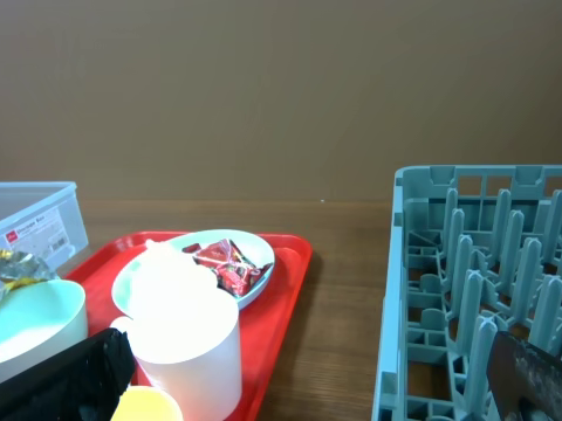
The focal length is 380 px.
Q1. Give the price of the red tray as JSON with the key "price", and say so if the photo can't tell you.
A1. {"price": "can't tell from the photo"}

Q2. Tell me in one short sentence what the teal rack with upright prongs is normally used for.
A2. It is normally used to hold dishes while they drain and dry.

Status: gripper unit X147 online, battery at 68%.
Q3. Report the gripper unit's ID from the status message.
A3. X147

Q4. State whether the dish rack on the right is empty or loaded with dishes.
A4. Empty

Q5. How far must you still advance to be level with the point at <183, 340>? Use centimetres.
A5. ~11.8 centimetres

